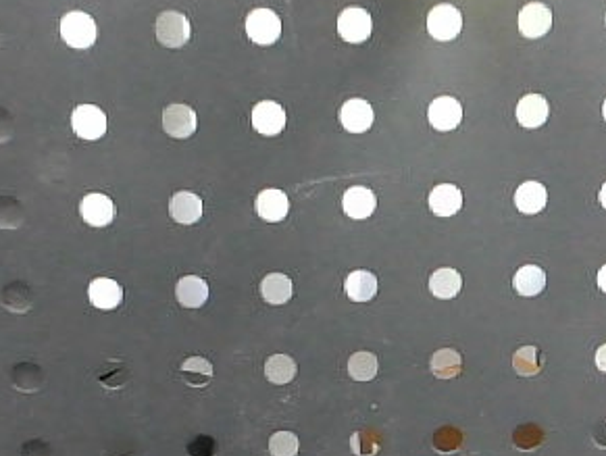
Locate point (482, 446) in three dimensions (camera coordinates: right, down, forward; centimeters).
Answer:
(3.4, 4.2, 19.6)

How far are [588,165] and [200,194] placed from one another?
0.07 metres

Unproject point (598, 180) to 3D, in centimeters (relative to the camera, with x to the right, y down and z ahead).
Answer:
(5.3, -0.9, 18.4)

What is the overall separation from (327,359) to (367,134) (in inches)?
1.69

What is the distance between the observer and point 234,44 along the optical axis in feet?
0.60

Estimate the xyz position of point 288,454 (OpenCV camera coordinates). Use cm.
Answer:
(-0.3, 4.4, 19.7)

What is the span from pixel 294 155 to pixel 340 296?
2.7 centimetres

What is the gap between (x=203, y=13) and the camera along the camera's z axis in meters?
0.18

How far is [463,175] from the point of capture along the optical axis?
185 millimetres

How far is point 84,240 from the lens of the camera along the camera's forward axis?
0.627 feet

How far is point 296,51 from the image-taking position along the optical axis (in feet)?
0.60

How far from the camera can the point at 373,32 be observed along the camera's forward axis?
0.18 metres

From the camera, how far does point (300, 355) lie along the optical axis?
19.3cm

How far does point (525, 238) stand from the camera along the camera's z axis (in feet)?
0.61

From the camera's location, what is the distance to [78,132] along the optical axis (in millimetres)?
187

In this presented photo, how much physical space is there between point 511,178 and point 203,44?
2.33 inches

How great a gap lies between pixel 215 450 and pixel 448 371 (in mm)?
47

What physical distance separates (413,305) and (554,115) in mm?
43
